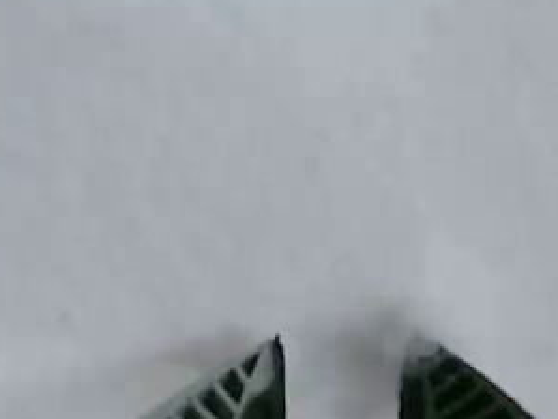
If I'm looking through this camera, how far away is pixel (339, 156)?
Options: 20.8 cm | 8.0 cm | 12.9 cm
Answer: 12.9 cm
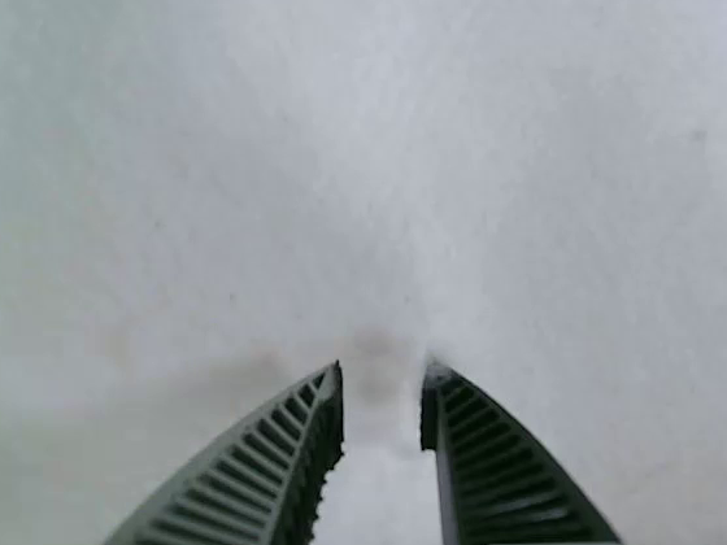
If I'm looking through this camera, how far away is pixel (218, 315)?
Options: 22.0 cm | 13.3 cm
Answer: 13.3 cm
